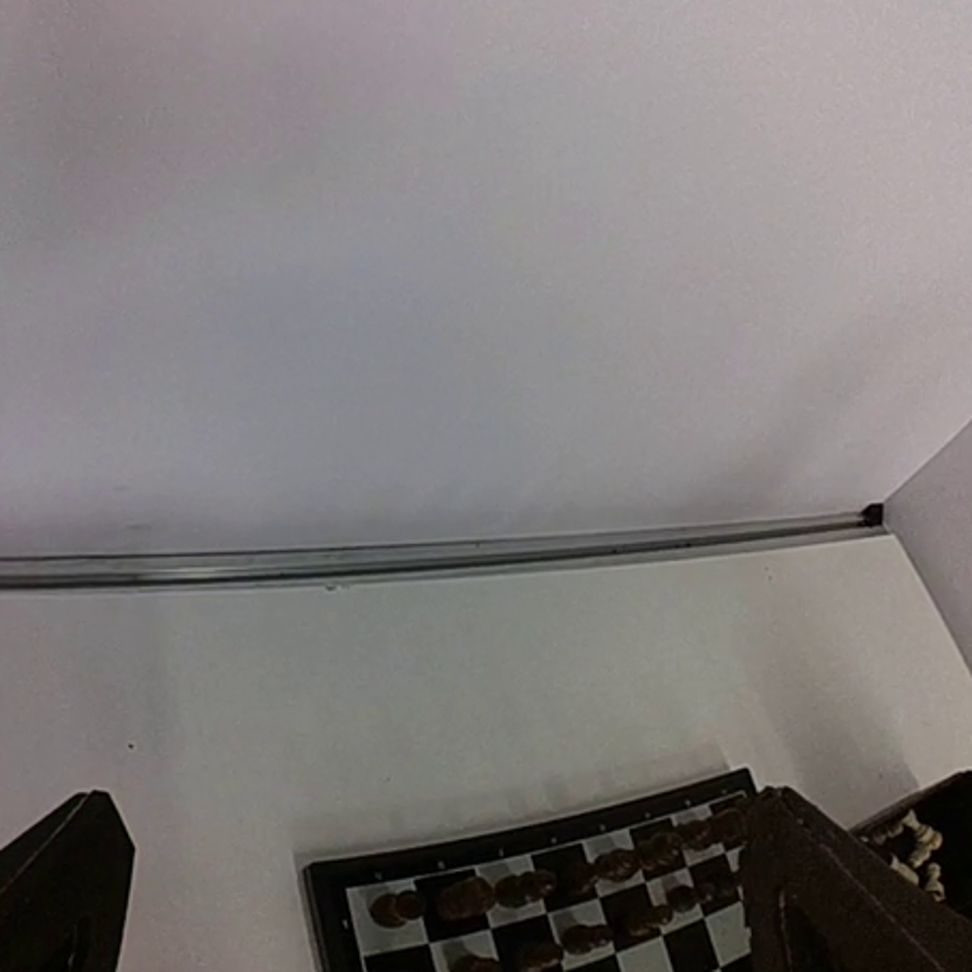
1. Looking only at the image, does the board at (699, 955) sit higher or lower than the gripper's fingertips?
lower
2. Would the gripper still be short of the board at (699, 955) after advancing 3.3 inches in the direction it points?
yes
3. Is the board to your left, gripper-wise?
no
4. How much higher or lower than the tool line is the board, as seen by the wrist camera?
down by 11.1 inches
